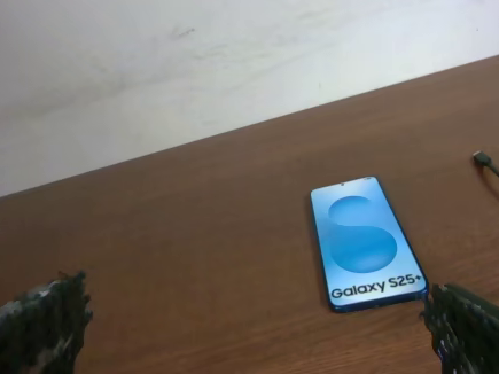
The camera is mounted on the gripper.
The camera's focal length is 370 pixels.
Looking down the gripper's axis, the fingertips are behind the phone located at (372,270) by 161 mm.
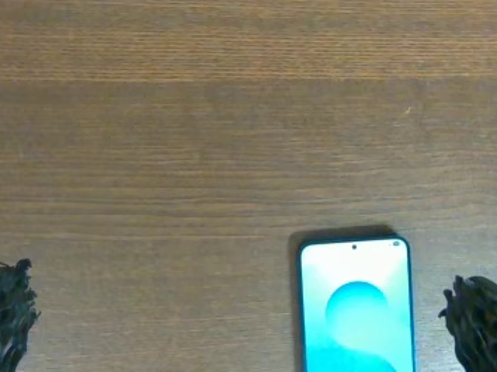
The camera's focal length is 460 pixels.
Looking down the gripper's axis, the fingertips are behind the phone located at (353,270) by 160 mm.
